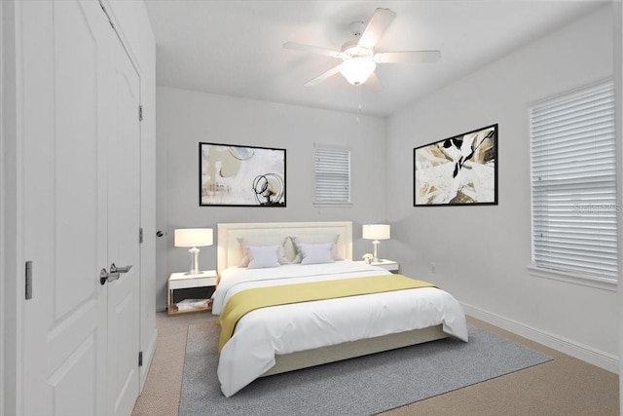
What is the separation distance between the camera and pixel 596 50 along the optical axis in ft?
8.14

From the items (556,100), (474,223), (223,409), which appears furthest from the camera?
(474,223)

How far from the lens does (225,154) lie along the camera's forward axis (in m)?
4.26

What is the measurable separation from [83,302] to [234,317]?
129 cm

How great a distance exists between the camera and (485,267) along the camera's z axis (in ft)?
11.4

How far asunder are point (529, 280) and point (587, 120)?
1563mm

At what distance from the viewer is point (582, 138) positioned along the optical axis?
261cm

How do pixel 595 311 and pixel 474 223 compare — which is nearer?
pixel 595 311

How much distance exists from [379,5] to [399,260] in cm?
364

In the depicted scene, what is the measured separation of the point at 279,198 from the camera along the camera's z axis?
4543mm

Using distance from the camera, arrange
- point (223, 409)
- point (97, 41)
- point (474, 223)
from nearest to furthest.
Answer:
point (97, 41) → point (223, 409) → point (474, 223)

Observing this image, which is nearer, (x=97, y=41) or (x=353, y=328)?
(x=97, y=41)

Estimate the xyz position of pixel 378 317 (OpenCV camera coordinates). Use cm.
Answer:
(56, 92, 251)

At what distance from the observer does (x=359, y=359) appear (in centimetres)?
257

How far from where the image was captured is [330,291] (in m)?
2.73

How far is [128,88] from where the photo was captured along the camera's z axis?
6.12 ft

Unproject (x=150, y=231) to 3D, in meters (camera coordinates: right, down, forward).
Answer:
(-1.39, 0.20, 2.57)

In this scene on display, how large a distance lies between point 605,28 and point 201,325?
4.69 m

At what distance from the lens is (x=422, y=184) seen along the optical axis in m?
4.42

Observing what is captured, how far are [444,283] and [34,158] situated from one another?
427 centimetres

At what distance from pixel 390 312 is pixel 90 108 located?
2461 mm

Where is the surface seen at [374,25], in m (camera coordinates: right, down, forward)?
(0.46, -1.34, 2.18)

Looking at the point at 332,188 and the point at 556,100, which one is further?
the point at 332,188
